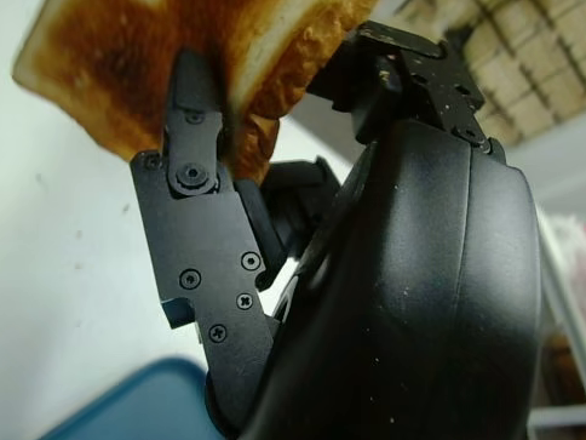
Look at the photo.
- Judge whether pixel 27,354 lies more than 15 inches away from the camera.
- nope
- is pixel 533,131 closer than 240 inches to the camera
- yep
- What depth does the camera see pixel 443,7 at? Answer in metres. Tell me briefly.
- The range from the camera to pixel 443,7 is 2.331 metres.
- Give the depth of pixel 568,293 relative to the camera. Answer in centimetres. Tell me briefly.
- Looking through the camera, pixel 568,293 is about 115.1 centimetres away.
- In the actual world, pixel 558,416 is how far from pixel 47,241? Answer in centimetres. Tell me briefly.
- In the real scene, pixel 558,416 and pixel 47,241 are separated by 133.8 centimetres, point to point.
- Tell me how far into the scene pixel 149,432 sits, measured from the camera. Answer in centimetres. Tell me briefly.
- Relative to the camera, pixel 149,432 sits at a depth of 21.0 centimetres.
